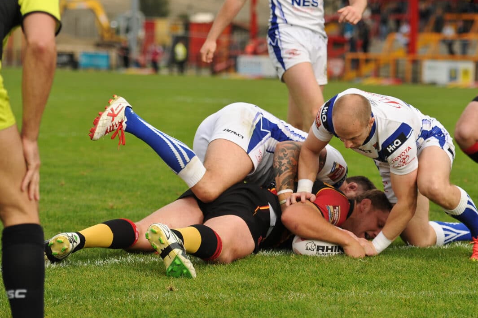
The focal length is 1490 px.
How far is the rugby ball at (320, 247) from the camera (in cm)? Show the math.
Endpoints: (292, 243), (343, 253)
Actual size ≈ 33.7 cm
Size in pixels = √((343 − 292)² + (253 − 243)²) = 52 px
Distance from the camera = focal length × actual size / size in pixels = 1490 × 33.7 / 52 = 965.6 cm
